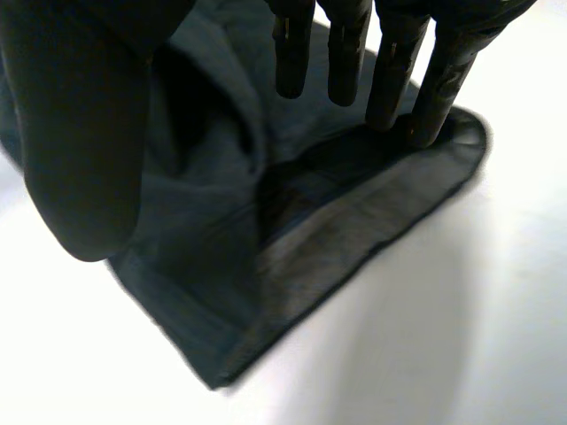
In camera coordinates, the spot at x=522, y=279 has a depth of 17.4 cm.
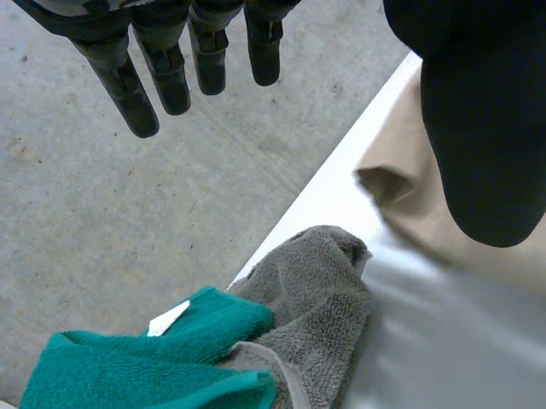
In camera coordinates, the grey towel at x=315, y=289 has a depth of 27.1 cm.
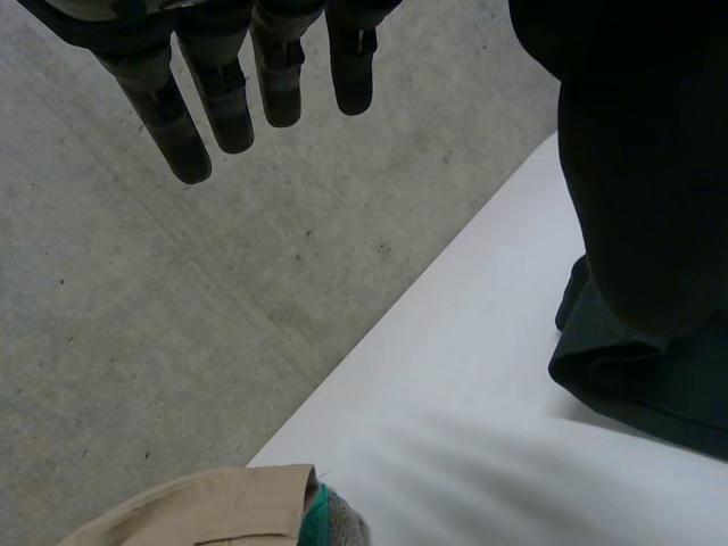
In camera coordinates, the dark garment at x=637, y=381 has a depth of 23.1 cm.
